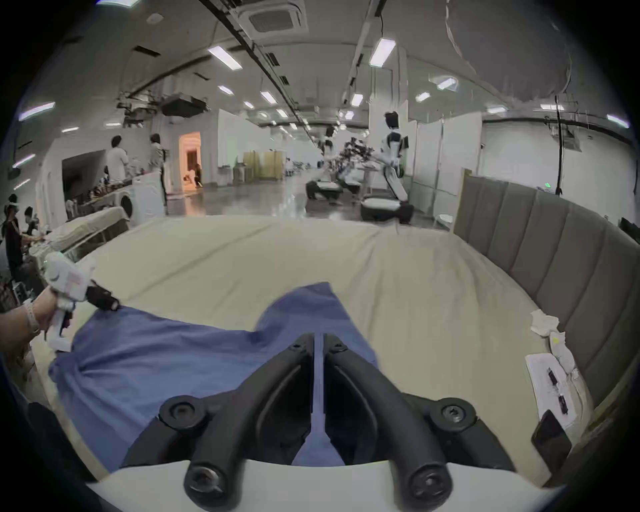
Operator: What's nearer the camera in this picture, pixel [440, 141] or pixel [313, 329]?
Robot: pixel [313, 329]
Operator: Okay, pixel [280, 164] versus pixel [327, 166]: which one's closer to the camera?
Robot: pixel [327, 166]
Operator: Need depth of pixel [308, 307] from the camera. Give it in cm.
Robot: 35
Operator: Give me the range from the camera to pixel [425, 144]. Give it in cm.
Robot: 284
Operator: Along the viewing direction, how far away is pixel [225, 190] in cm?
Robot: 532
